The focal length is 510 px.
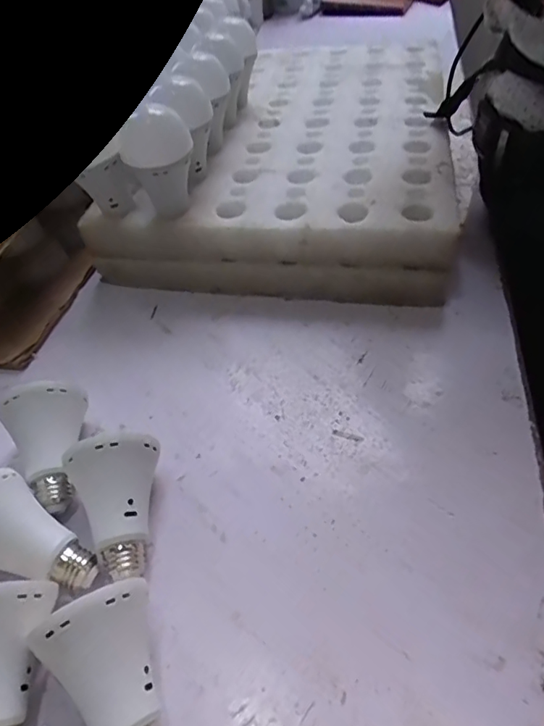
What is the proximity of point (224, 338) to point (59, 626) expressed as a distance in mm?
282

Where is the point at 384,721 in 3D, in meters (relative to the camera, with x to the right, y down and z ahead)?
(0.059, 0.188, 0.268)

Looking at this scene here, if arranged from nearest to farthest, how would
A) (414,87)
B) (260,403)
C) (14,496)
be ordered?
(14,496), (260,403), (414,87)

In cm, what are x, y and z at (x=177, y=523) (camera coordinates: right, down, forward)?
(-6.5, 11.1, 35.3)

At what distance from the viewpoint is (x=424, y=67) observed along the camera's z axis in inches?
28.51

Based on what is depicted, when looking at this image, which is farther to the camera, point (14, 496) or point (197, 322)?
point (197, 322)

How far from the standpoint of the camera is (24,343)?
48.7cm

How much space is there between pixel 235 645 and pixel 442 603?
125mm

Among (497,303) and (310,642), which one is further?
(497,303)

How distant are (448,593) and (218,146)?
0.491m

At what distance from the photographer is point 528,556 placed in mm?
319

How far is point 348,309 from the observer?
49.1cm

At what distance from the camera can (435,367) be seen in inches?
16.83

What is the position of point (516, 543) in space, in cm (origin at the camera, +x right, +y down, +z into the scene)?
(15.6, 11.5, 32.6)

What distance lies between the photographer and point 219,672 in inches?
11.35

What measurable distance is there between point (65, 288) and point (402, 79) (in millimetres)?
525

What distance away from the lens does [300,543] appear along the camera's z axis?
336 millimetres

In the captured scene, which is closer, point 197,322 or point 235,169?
point 197,322

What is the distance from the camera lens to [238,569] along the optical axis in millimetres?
328

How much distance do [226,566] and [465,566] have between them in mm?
152

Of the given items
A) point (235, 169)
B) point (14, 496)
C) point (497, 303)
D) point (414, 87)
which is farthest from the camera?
point (414, 87)

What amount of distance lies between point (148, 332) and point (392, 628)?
33.0 centimetres

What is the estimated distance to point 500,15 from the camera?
467mm
